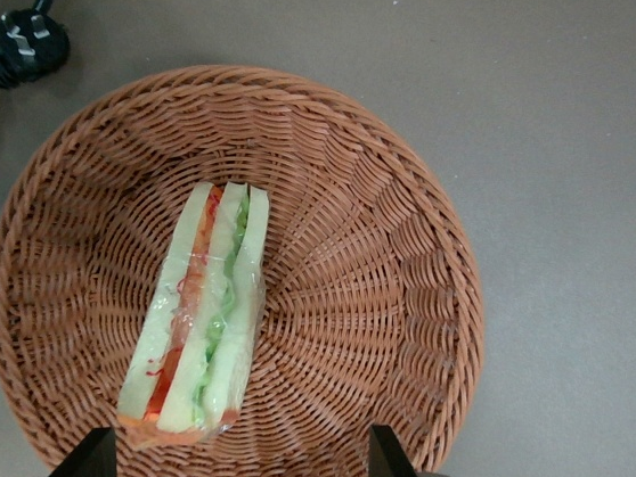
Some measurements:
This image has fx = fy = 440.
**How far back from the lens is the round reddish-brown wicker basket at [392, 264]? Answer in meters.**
0.279 meters.

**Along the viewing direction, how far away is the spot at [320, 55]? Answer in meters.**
0.285 meters.

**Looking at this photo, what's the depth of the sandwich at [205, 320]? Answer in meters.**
0.205 meters.

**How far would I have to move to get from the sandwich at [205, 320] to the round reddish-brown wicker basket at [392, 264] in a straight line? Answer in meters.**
0.126 meters.

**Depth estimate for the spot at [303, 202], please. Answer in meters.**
0.279 meters.

